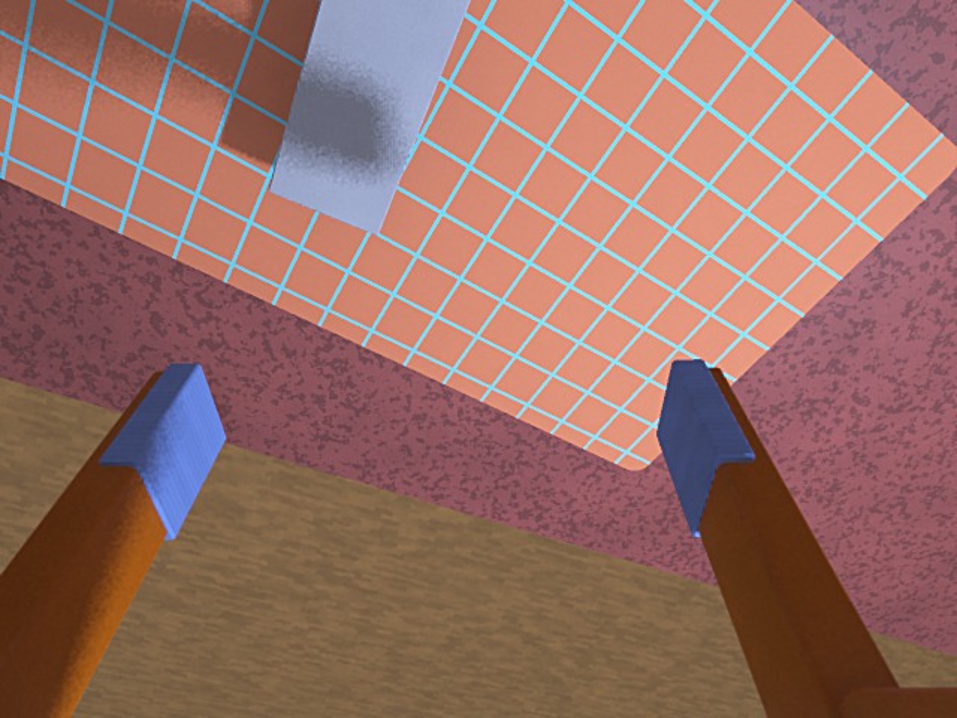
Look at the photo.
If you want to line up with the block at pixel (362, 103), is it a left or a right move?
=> left
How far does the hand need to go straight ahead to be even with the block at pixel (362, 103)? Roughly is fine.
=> 11 cm
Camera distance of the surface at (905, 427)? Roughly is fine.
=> 35 cm
